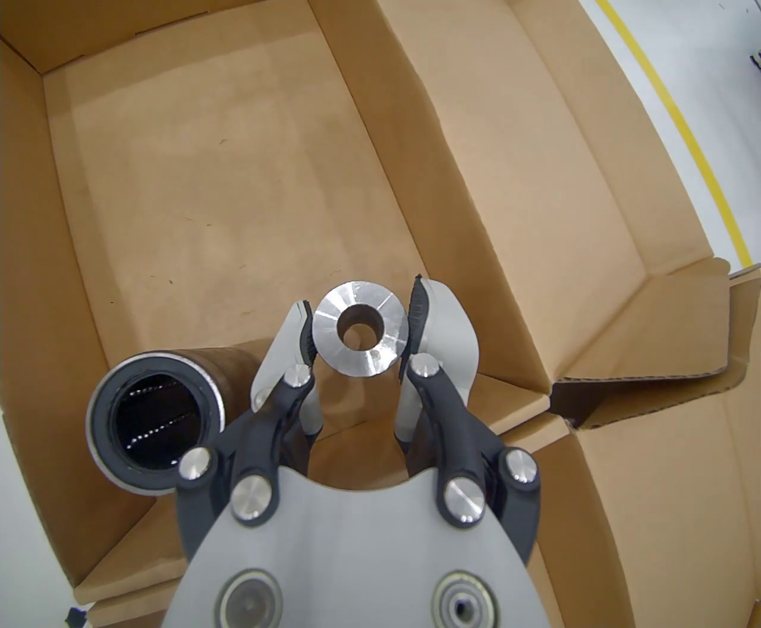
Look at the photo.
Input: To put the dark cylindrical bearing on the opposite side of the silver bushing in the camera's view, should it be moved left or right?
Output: Right
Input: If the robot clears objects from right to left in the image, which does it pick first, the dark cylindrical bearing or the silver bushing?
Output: The silver bushing
